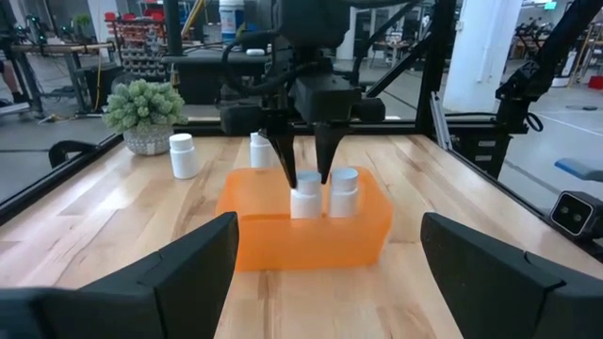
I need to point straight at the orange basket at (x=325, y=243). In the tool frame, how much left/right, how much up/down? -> You'd move 0.5 inches to the right and 5.1 inches down.
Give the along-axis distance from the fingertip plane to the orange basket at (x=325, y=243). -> Close to 7.4 inches.
